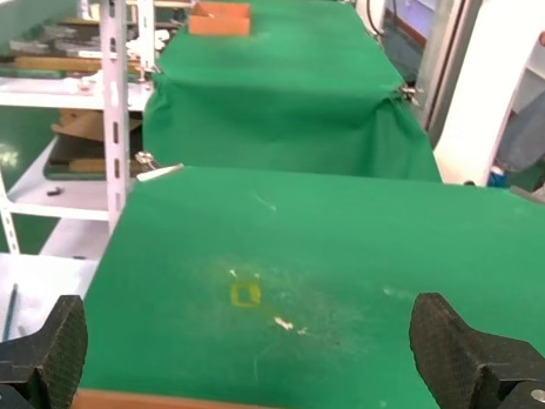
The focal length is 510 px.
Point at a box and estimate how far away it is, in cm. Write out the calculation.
Pixel: (219, 18)
Edges: (189, 18), (250, 18)
Span in pixels = 250 − 189 = 61 px
Physical span ≈ 18.4 cm
Distance from the camera = focal length × physical span ÷ span in pixels = 510 × 18.4 ÷ 61 = 153.8 cm
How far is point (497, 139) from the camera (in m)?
1.729
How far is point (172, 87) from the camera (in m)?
1.184
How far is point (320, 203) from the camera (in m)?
0.699
